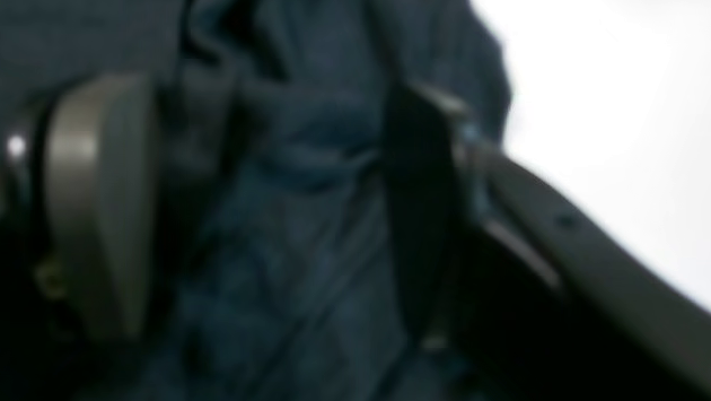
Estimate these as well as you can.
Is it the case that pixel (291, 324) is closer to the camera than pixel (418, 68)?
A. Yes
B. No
A.

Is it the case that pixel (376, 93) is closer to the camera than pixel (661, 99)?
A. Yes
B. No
A.

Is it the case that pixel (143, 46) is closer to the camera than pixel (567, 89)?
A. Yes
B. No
A.

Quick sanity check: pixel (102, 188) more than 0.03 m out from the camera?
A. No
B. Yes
B.

